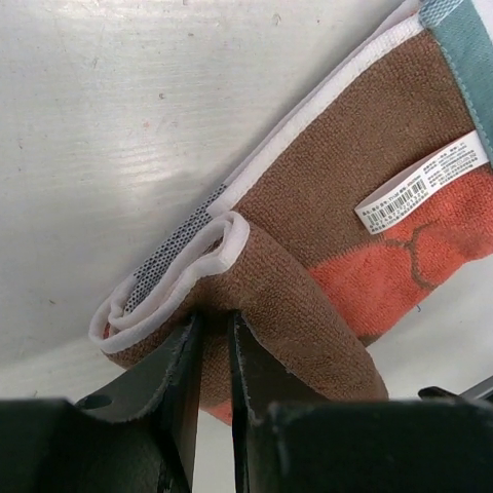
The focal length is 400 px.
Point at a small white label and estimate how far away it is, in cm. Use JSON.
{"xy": [404, 192], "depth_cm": 16.5}
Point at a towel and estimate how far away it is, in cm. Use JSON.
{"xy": [278, 249], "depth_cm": 14.1}
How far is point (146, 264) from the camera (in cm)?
14.6
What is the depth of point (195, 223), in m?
0.15
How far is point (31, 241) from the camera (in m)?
0.13
